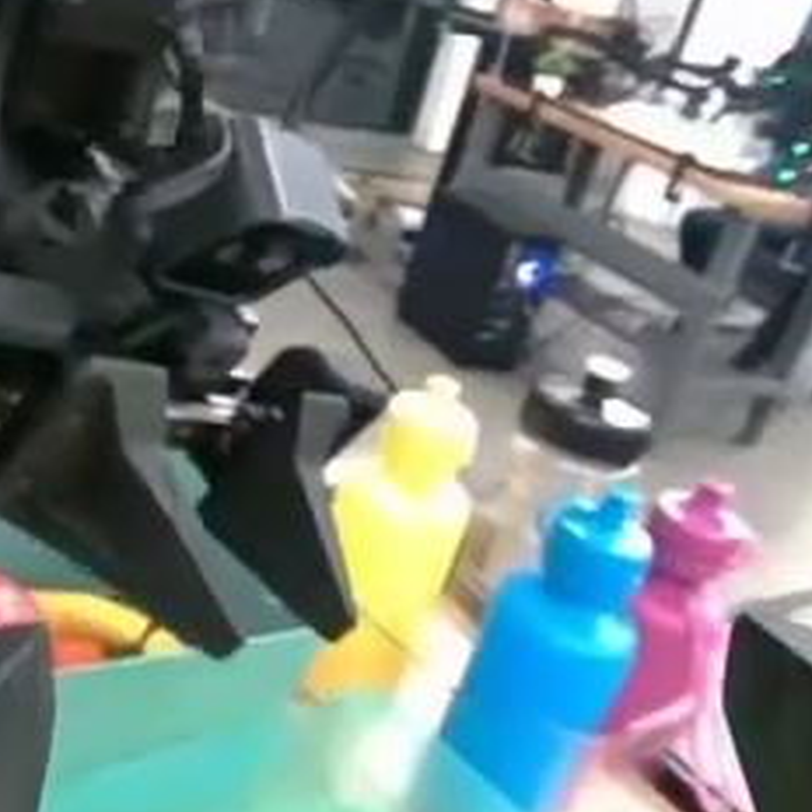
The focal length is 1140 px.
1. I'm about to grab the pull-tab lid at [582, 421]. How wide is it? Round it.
The width across the pull-tab lid at [582, 421] works out to 6cm.
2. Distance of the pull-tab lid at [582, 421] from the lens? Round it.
The estimated depth of the pull-tab lid at [582, 421] from the camera is 57cm.
